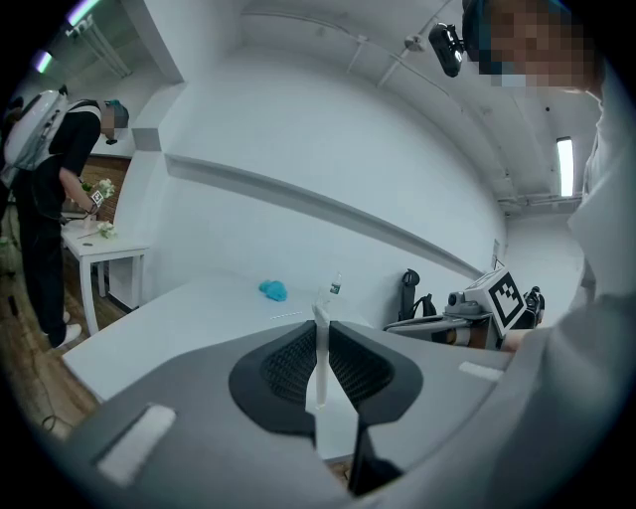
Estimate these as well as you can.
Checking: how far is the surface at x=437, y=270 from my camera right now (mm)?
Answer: The surface at x=437, y=270 sits about 1597 mm away.
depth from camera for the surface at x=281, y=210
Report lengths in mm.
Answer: Roughly 1158 mm.
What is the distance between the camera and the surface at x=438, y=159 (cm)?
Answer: Maybe 129.2 cm.
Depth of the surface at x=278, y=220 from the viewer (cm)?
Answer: That's 116.1 cm.
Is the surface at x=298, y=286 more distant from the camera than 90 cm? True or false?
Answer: True
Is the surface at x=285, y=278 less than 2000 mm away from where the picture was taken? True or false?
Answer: True
